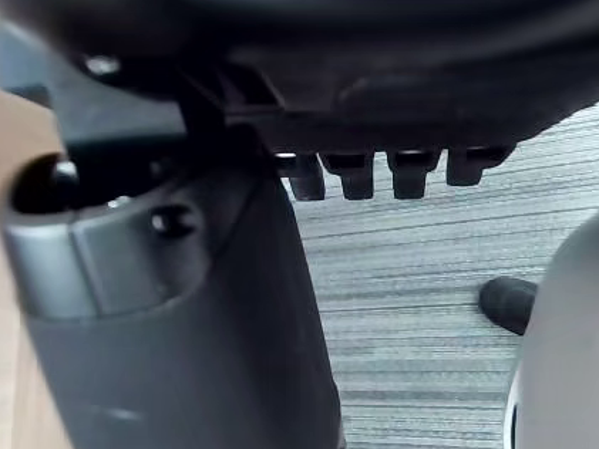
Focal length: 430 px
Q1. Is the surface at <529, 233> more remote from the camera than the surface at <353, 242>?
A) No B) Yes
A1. A) No

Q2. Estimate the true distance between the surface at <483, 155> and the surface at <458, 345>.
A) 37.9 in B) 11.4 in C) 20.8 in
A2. C) 20.8 in

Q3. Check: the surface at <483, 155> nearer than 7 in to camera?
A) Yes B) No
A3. A) Yes

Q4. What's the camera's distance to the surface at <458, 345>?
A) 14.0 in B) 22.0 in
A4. B) 22.0 in

